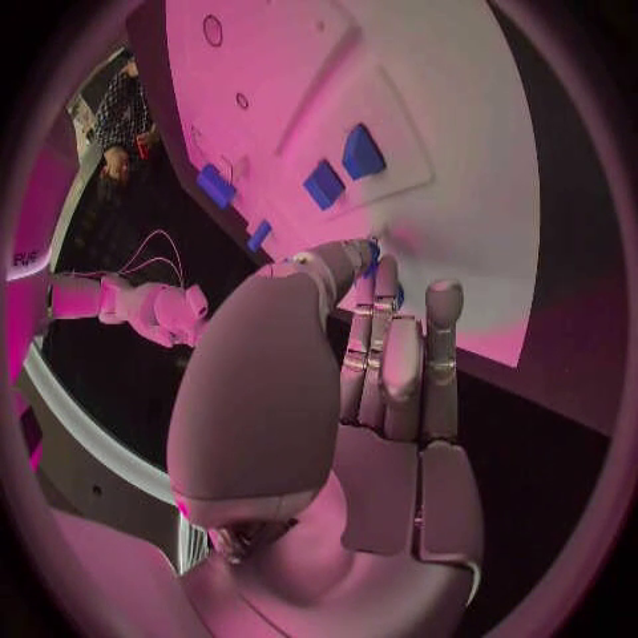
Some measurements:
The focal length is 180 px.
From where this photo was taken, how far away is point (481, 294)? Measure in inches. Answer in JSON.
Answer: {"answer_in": 4.0}
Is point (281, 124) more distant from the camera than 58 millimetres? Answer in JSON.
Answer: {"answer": true}
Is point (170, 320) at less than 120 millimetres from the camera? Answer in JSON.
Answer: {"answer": false}
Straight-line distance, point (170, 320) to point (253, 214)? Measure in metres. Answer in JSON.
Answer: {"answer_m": 0.224}
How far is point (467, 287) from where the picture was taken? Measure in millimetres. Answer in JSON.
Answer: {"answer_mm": 110}
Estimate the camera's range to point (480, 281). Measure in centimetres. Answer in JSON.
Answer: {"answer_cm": 9.6}
